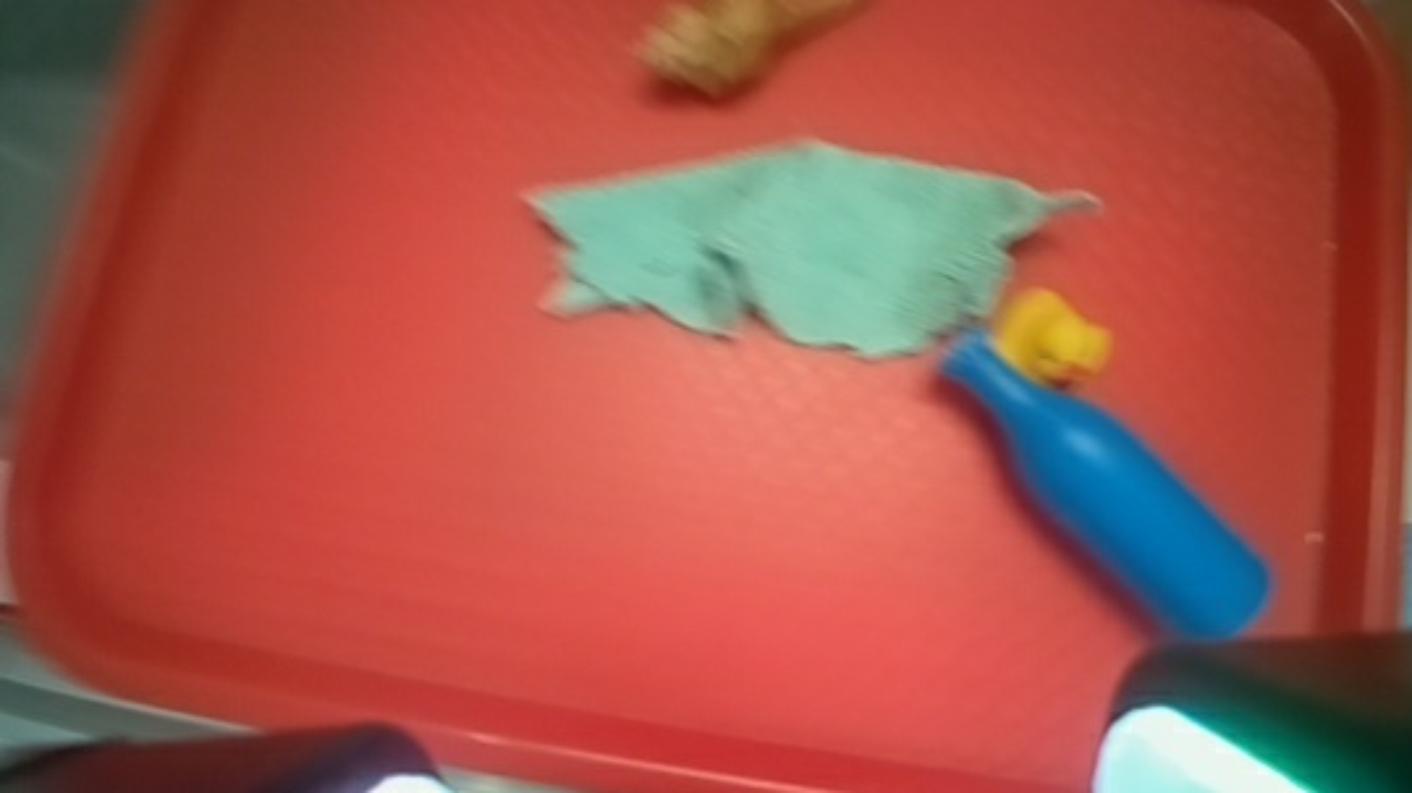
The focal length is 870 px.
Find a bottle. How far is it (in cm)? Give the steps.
Pixel: (1114, 498)
Opposite edges: (952, 343), (1246, 623)
Size in pixels = √((1246 − 952)² + (623 − 343)²) = 406 px
Actual size ≈ 11.5 cm
Distance = focal length × actual size ÷ size in pixels = 870 × 11.5 ÷ 406 = 24.6 cm
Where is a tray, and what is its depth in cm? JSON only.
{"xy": [619, 553], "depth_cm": 25.8}
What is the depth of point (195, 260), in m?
0.265
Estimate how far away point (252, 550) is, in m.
0.252
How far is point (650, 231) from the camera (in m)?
0.271
